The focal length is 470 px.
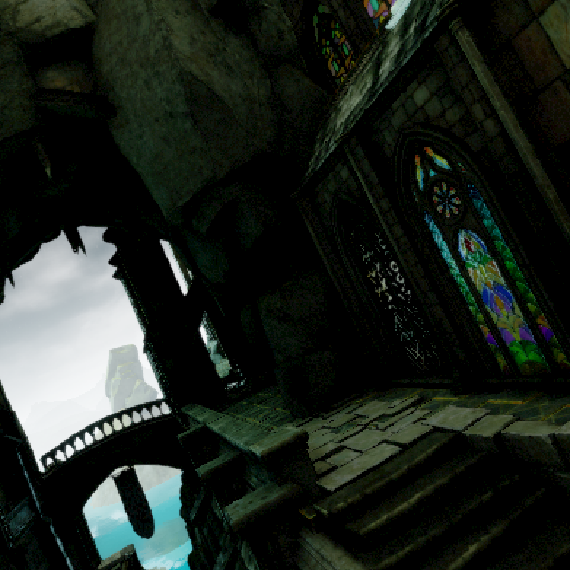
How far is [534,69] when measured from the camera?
6187mm

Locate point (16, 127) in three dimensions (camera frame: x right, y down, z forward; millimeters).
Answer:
(-7495, -4381, 12310)

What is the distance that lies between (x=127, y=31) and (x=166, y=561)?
45.8 m

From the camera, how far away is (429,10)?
768 centimetres

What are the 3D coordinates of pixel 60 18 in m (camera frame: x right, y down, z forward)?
(-6.29, -7.44, 12.37)

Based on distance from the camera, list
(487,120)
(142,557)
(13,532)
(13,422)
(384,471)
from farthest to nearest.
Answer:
(142,557), (13,422), (13,532), (384,471), (487,120)

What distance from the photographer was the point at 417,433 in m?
8.42

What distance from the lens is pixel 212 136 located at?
12.2 meters

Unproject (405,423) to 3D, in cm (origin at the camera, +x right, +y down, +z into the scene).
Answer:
(228, 266, 927)

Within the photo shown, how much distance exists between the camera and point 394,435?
8.86m

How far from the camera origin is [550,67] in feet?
19.7

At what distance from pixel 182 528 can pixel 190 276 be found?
42.6 meters

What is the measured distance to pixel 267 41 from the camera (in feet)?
43.9

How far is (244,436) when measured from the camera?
35.5 ft

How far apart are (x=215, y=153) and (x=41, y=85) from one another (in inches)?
216

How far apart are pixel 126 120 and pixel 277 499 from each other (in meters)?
10.8

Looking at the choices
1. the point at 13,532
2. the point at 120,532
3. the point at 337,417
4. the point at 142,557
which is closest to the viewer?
the point at 337,417

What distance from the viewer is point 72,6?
1242 centimetres

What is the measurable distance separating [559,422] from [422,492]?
209cm

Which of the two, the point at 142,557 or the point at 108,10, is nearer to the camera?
the point at 108,10

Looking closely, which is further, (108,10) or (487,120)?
(108,10)

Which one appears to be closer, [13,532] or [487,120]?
[487,120]

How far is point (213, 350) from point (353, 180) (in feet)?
102
